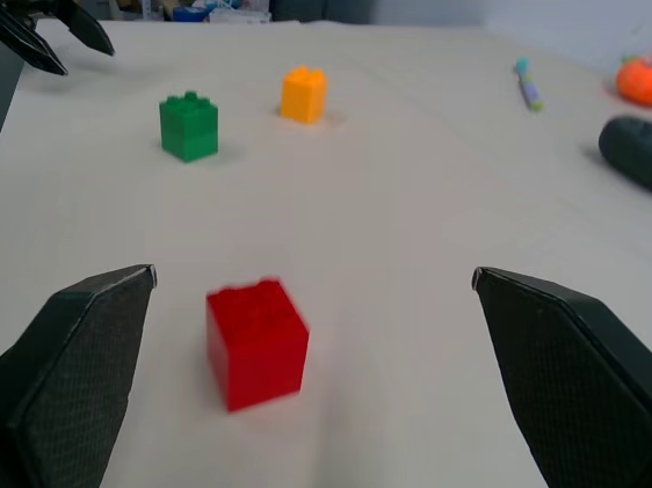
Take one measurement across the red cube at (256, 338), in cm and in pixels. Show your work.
Actual size ≈ 4.7 cm
Edges: (241, 287), (275, 397)
Size in pixels = sqrt((275 - 241)^2 + (397 - 287)^2) = 115 px
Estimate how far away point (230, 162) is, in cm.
34.6
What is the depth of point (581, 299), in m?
0.073
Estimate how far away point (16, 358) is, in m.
0.061
